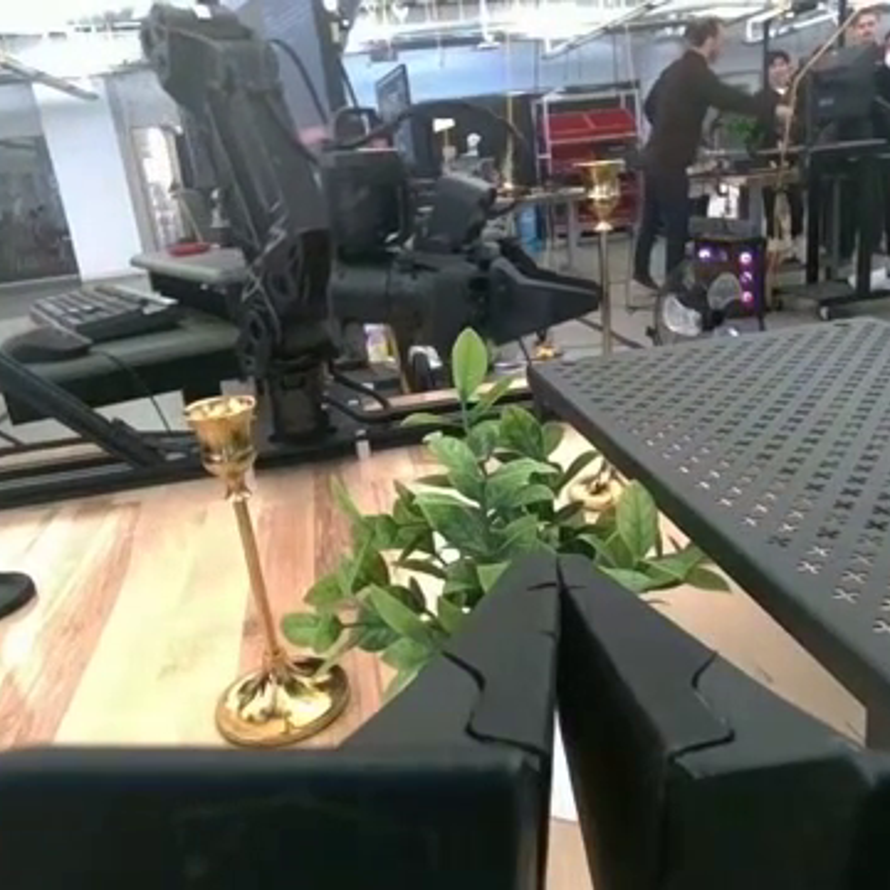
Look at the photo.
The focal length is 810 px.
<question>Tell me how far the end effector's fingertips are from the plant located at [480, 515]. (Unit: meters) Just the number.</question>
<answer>0.156</answer>
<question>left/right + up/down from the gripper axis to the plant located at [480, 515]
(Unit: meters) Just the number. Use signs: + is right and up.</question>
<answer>(-0.010, -0.058)</answer>
